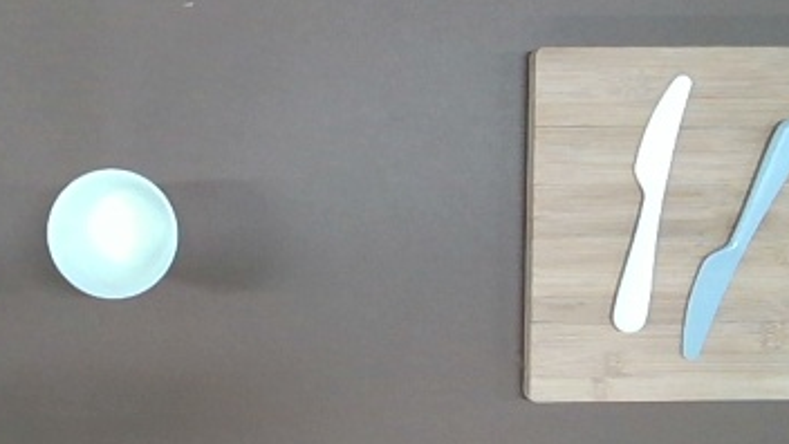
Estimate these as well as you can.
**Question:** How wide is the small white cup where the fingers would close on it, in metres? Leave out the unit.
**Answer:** 0.07

